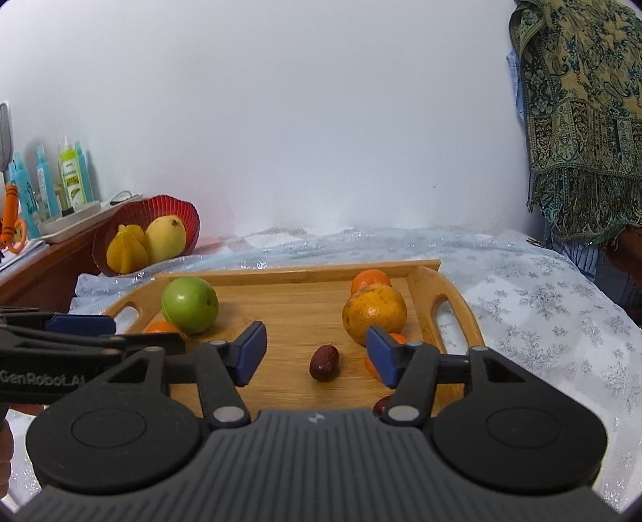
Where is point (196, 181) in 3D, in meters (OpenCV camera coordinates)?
(-0.290, -0.178, 0.651)

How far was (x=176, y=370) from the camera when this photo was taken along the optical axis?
0.08 meters

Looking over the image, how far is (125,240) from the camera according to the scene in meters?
0.38

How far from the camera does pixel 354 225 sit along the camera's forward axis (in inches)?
25.65

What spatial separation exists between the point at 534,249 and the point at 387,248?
10.14 inches

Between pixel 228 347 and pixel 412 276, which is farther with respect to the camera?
pixel 412 276

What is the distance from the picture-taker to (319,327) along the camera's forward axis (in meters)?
0.27

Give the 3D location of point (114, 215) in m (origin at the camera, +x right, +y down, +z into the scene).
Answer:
(-0.416, -0.085, 0.506)

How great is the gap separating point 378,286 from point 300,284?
5.26 inches

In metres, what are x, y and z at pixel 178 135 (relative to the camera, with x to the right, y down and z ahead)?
(-0.331, -0.284, 0.610)

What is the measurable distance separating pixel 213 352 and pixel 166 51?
75.6 cm

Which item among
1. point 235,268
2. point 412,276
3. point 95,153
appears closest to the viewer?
point 412,276

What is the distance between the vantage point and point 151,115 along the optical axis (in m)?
0.59

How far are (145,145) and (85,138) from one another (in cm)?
25.4

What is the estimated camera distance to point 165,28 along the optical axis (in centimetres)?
49.6

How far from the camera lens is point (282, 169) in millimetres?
620

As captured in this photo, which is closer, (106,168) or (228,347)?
(228,347)

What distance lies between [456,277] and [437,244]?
0.11m

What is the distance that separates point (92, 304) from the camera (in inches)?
13.98

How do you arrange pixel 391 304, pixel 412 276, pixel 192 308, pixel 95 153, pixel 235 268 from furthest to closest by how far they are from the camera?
pixel 95 153, pixel 235 268, pixel 412 276, pixel 192 308, pixel 391 304

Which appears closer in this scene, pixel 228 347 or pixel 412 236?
pixel 228 347

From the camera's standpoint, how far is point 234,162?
62.5cm

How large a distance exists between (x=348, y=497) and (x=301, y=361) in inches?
8.16
